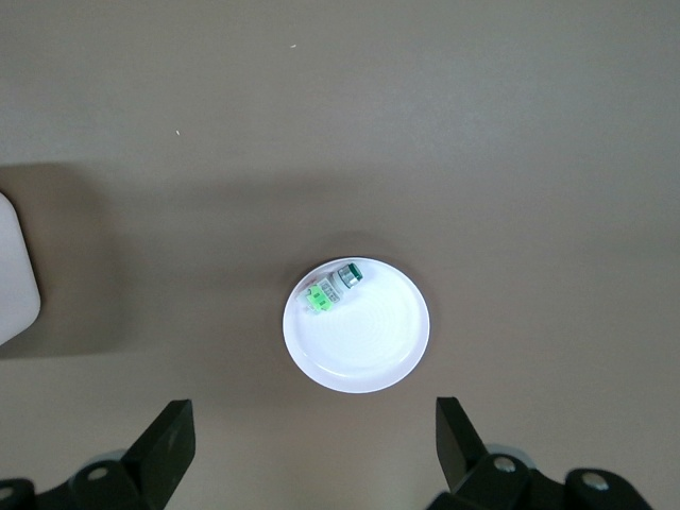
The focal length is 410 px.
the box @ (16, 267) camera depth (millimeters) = 495
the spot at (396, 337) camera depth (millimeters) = 533
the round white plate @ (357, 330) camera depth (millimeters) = 534
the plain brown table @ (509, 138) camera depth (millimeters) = 468
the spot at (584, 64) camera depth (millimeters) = 445
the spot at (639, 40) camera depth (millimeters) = 437
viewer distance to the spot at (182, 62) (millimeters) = 463
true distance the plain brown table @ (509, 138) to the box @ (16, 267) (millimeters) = 606
